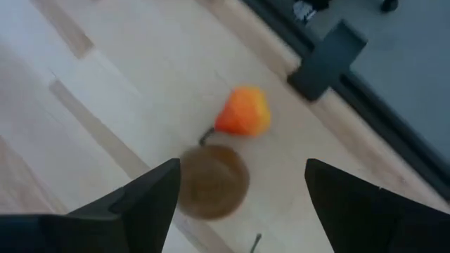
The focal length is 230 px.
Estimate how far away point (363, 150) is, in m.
0.153
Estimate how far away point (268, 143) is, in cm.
15.2
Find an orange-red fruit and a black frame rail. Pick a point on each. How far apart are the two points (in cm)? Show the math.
Orange-red fruit: at (242, 112), depth: about 12.8 cm
Black frame rail: at (330, 60), depth: about 15.0 cm
Difference in the image plane: about 7.0 cm
Depth difference = 15.0 - 12.8 = 2.2 cm
Total distance = sqrt(difference in the image plane^2 + depth difference^2) = sqrt(7.0^2 + 2.2^2) = 7.3 cm
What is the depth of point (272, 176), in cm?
15.1
